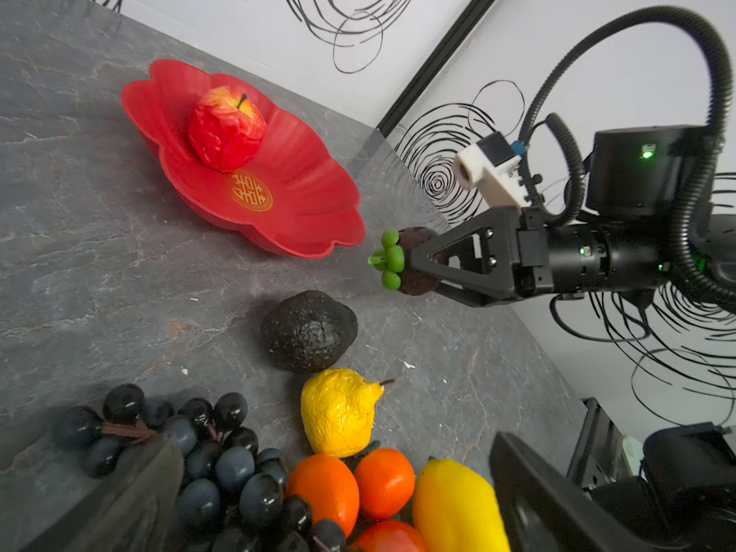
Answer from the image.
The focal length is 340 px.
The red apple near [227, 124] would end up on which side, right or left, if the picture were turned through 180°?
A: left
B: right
B
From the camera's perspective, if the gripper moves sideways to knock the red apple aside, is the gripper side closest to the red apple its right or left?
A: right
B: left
B
